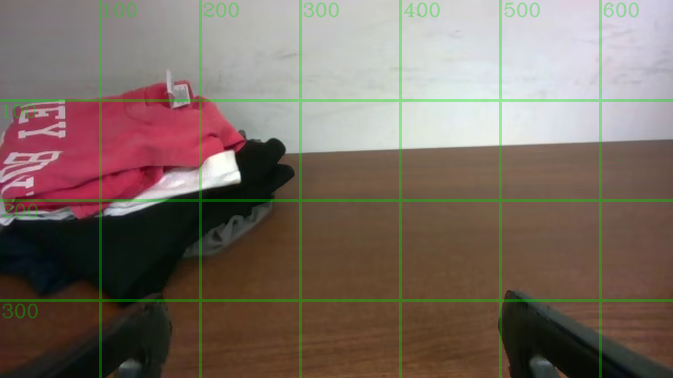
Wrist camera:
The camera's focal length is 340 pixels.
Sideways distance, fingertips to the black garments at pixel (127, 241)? left: 200 mm
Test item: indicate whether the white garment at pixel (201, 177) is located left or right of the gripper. left
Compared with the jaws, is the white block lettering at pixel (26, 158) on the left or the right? left
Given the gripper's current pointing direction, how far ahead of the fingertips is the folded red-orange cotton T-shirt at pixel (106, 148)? roughly 254 mm
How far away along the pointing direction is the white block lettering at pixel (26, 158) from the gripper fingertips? roughly 234 mm
